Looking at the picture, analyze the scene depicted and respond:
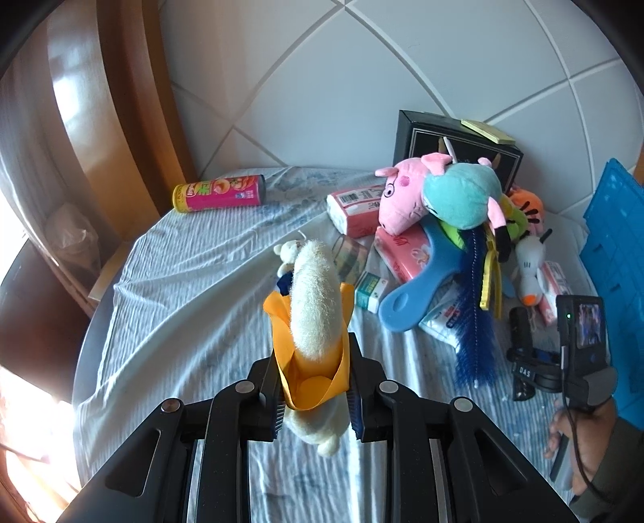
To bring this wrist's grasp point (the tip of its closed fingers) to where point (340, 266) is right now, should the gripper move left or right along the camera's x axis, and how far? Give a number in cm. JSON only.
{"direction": "right", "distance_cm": 3.0}

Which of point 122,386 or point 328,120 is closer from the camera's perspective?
point 122,386

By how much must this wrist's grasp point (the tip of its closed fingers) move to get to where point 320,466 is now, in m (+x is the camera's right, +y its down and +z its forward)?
(0.003, 0.183, 0.091)

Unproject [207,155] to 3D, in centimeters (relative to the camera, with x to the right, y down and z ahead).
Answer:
(-33.1, -35.9, 63.0)

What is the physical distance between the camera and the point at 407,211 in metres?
0.33

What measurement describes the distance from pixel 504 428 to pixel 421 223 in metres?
0.34

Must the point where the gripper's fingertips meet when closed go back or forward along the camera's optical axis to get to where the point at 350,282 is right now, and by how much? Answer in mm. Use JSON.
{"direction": "forward", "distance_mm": 196}

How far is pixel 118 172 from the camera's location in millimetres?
510

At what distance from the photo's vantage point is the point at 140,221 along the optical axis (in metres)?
0.66

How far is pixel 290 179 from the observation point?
0.58m

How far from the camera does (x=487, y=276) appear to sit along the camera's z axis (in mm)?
275

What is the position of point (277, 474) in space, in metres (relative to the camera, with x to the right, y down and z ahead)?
(-0.047, 0.229, 0.215)

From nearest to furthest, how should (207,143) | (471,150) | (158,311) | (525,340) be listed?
(525,340)
(158,311)
(471,150)
(207,143)

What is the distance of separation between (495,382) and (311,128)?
0.65 m

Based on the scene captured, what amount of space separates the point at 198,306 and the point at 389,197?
1.084ft

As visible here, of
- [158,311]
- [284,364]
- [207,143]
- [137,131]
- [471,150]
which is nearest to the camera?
[284,364]

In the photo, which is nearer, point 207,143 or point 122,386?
point 122,386

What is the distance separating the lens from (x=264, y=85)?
458 mm

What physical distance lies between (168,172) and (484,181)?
2.361 feet

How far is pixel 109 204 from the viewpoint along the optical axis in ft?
2.02

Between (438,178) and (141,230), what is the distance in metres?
0.88

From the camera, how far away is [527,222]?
1.077 feet

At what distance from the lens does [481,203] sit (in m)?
0.25

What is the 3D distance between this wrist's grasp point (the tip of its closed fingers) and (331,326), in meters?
0.05

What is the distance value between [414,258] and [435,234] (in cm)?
6.0

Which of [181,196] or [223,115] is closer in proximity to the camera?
[181,196]

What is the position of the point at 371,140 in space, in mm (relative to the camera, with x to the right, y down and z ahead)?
(134, -333, 542)
